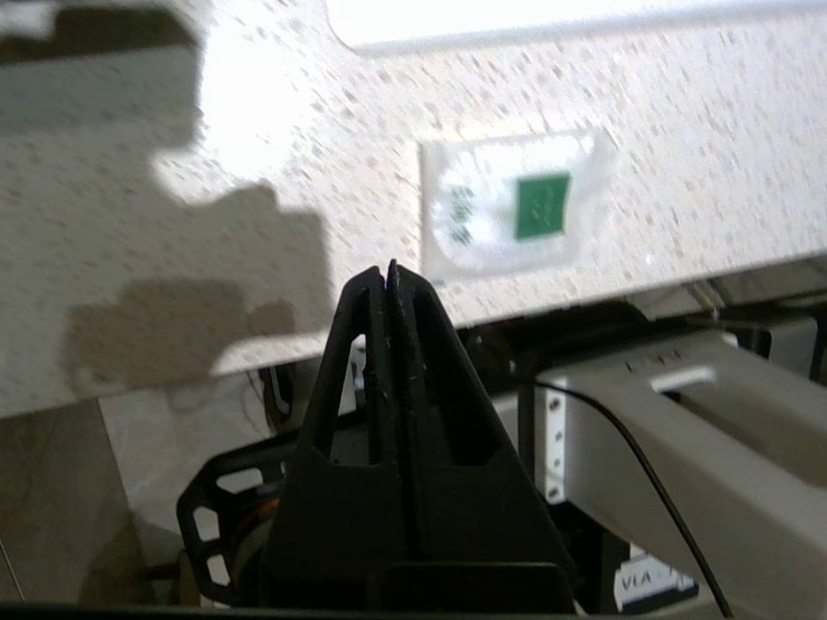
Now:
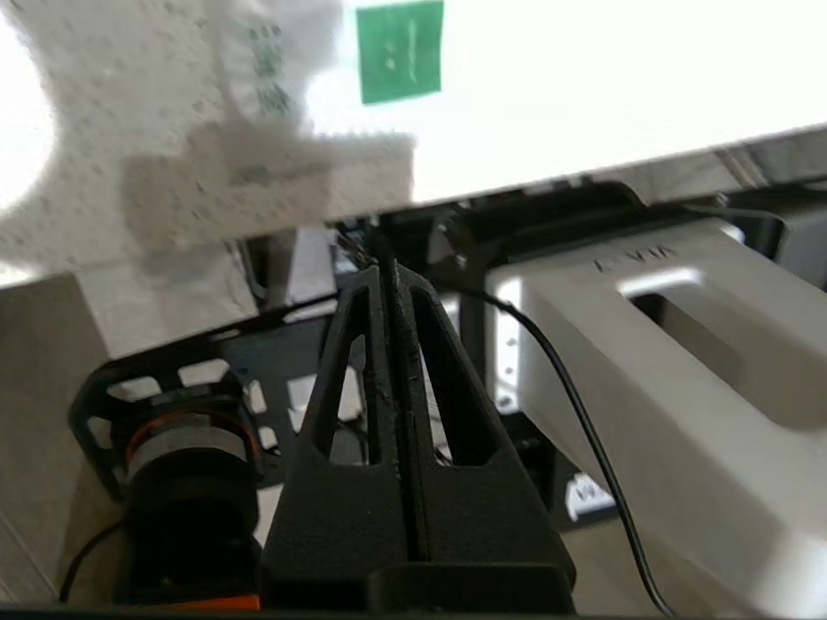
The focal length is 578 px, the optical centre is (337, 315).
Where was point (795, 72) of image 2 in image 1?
[787, 221]
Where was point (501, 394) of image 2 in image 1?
[550, 486]
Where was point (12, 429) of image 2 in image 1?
[49, 543]
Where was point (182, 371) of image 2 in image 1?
[283, 464]
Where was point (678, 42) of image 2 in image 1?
[713, 201]
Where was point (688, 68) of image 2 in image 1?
[720, 218]
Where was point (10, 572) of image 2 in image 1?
out of view
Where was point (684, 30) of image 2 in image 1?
[716, 194]
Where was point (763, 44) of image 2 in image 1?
[765, 203]
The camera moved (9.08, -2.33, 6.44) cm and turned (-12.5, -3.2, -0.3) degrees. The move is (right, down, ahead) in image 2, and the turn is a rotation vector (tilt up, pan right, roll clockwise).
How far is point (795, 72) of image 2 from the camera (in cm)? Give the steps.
Match in image 1: (787, 221)
Lens distortion: small
Without the rotation = (787, 221) rotated by (12.5, 3.2, 0.3) degrees = (874, 79)
Disparity in x = 874 - 795 = 79 px
Pixels from centre = 874 - 337 = 537 px
Depth = (focal length * move right - pixels from centre * move ahead) / disparity = (578 * 9.08 - 537 * 6.44) / 79 = (5248.24 - 3458.28) / 79 = 1789.96 / 79 = 22.7 cm
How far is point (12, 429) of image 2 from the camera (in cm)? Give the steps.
Match in image 1: (49, 543)
Lens distortion: small
Without the rotation = (49, 543) rotated by (12.5, 3.2, 0.3) degrees = (102, 402)
Disparity in x = 102 - 12 = 90 px
Pixels from centre = 102 - 337 = -235 px
Depth = (focal length * move right - pixels from centre * move ahead) / disparity = (578 * 9.08 - (-235) * 6.44) / 90 = (5248.24 - (-1513.4)) / 90 = 6761.64 / 90 = 75.1 cm
